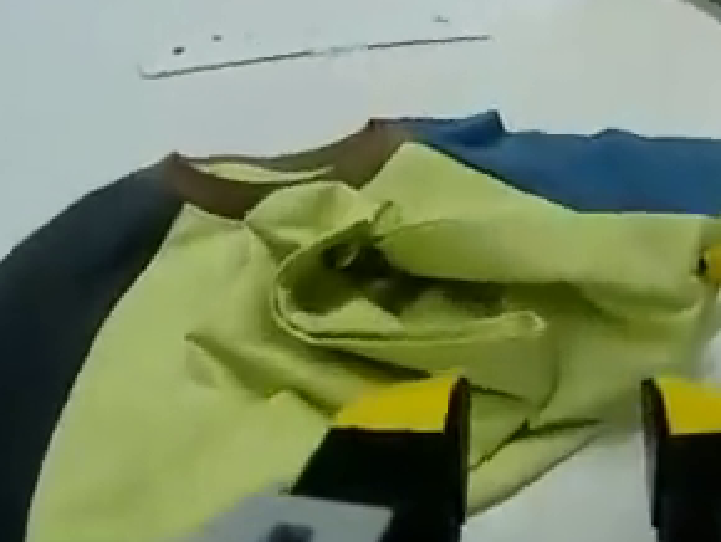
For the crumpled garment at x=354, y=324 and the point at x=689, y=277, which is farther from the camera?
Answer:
crumpled garment at x=354, y=324
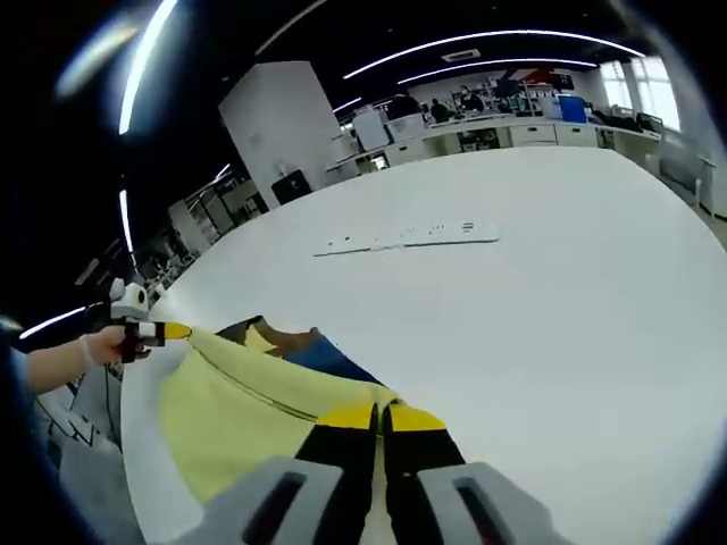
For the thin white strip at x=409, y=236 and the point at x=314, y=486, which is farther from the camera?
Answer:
thin white strip at x=409, y=236
